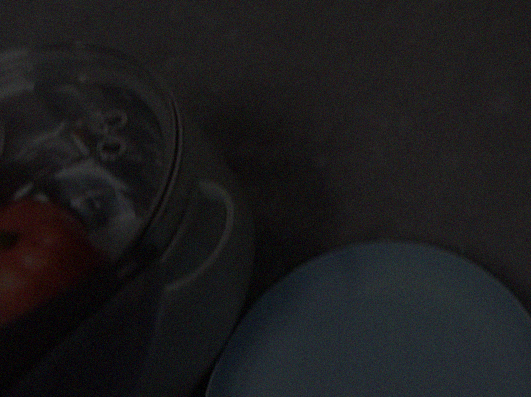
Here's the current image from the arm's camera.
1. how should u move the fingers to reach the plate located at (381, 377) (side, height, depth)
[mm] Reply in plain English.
To bring the fingertips to the plate located at (381, 377), the gripper must move 18 millimetres right, 212 millimetres down and 211 millimetres forward.
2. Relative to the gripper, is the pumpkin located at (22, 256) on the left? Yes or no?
yes
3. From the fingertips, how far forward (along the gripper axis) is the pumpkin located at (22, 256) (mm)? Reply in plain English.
The forward offset of the pumpkin located at (22, 256) from the gripper's fingertips along the approach axis is 234 millimetres.
